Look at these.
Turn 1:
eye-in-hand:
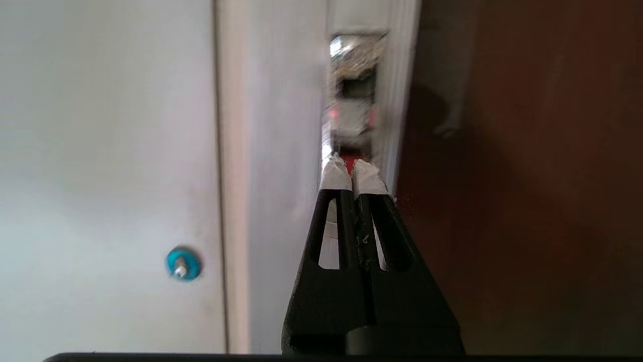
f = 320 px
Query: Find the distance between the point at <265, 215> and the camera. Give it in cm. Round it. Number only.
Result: 38
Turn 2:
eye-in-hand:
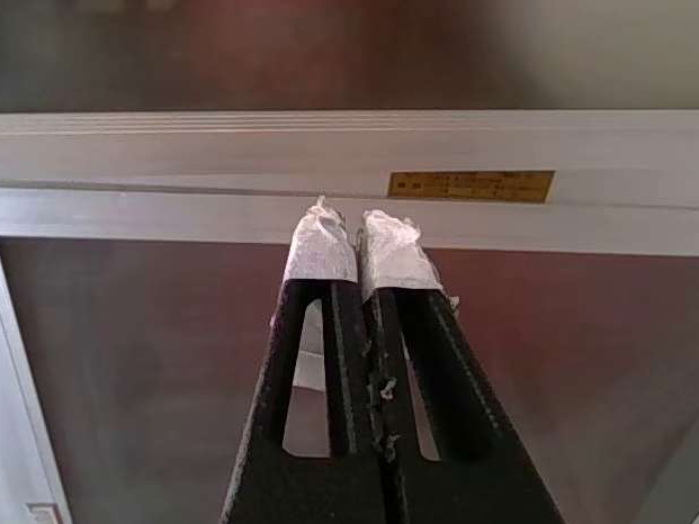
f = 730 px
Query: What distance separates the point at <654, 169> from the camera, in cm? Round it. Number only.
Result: 39
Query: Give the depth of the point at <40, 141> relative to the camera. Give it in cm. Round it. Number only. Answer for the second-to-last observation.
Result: 42
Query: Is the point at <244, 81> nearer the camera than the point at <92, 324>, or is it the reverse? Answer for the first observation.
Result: point at <244, 81>
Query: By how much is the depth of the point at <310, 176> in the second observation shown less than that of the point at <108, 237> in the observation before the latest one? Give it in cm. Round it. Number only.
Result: 6
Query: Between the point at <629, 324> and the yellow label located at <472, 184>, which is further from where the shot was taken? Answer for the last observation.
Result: point at <629, 324>
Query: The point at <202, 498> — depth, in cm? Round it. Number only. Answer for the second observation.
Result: 57
